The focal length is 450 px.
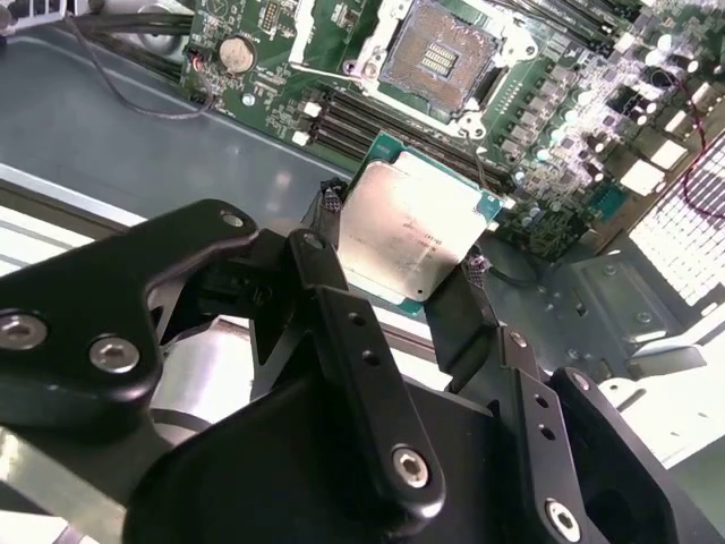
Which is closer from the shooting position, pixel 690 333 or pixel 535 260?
pixel 690 333

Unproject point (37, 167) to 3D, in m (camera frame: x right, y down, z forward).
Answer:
(-0.128, -0.040, 0.176)

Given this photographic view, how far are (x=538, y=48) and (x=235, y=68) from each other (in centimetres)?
18.5

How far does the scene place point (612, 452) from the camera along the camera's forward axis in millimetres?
96

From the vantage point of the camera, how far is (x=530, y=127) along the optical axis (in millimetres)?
296

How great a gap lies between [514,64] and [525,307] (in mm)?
152

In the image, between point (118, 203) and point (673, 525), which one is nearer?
point (673, 525)

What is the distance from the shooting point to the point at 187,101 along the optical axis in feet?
0.94

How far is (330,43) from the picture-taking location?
270 mm

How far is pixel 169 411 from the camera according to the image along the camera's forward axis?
14.37 inches

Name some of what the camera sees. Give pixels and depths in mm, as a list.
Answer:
- cpu [414, 217]: 145 mm

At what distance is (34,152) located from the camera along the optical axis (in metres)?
0.19

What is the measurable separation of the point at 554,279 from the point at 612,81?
0.428 feet

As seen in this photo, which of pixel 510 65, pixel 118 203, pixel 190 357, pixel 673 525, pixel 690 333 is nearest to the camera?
pixel 673 525

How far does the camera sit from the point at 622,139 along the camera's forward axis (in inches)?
11.75

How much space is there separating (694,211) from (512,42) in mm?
146

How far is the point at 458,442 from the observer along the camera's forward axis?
0.268 ft

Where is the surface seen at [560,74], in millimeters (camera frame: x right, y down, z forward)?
(121, -118, 271)
